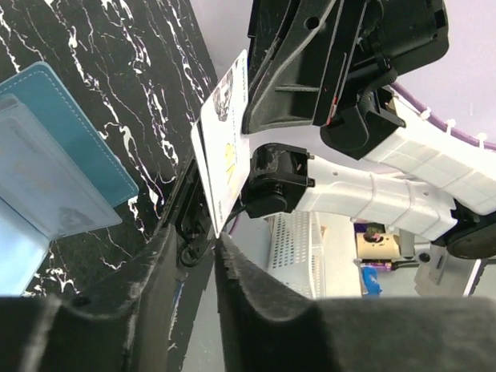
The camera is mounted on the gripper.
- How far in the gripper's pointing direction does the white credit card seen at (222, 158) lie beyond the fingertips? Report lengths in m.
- Around 0.043 m forward.
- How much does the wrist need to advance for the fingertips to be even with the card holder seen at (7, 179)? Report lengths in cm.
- Something like 5.8 cm.
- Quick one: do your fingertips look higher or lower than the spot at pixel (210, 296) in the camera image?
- In the camera image, the fingertips appear higher than the spot at pixel (210, 296).
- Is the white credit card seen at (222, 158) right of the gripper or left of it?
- I'd say right.
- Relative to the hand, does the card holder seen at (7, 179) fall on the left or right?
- That's left.
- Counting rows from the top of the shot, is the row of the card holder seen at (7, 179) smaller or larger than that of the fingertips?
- The row number is smaller for the card holder seen at (7, 179).
